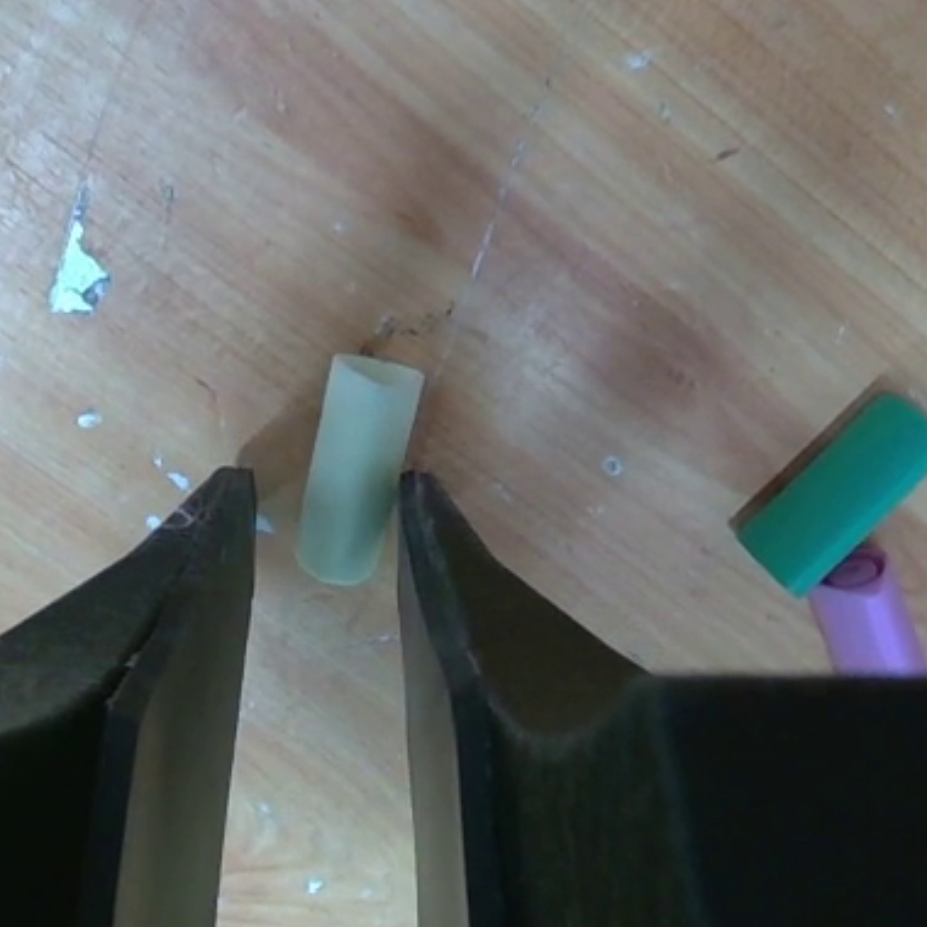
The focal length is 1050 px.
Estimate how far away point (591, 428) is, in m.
0.151
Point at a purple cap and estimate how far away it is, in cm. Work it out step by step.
Position in the image: (855, 601)
Edge pixels: (826, 635), (906, 606)
Size in the image = √((906 - 826)² + (635 - 606)²) = 85 px
Physical size ≈ 1.2 cm
Distance from the camera = focal length × physical size / size in the image = 1050 × 1.2 / 85 = 14.8 cm
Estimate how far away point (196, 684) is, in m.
0.100
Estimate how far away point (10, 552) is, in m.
0.155
